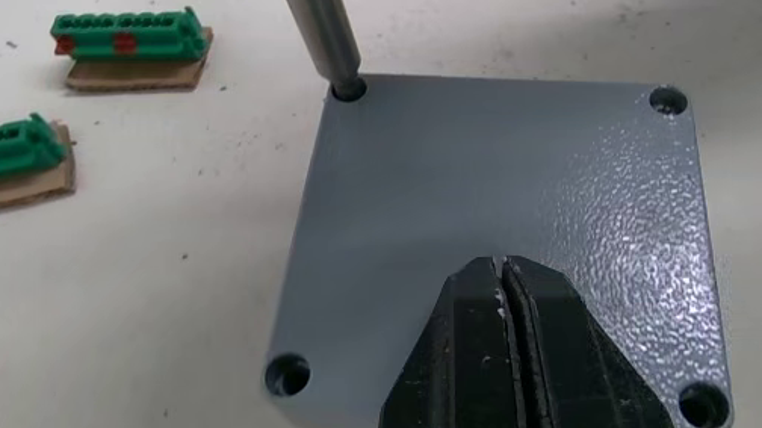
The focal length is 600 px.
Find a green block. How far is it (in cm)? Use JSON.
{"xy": [106, 37], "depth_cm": 19.4}
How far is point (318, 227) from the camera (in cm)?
11.1
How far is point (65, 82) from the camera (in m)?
0.206
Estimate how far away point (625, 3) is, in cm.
21.7
